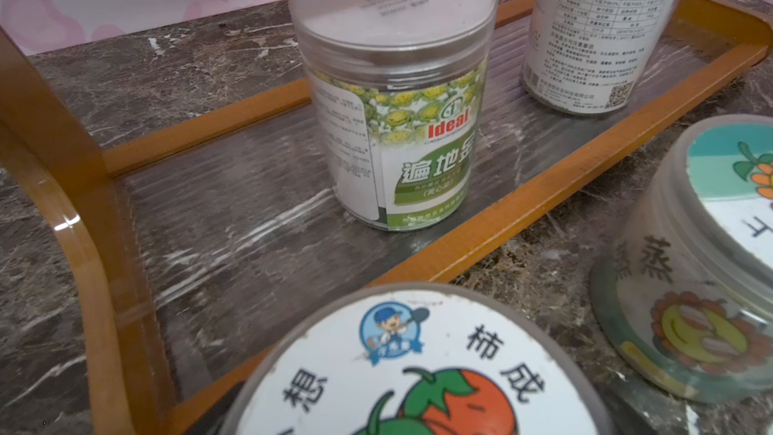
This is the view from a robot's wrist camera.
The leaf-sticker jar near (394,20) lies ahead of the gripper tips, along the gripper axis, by 8.3 centimeters.
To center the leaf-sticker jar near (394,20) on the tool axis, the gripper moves 1.0 centimeters to the left and 8.2 centimeters up.
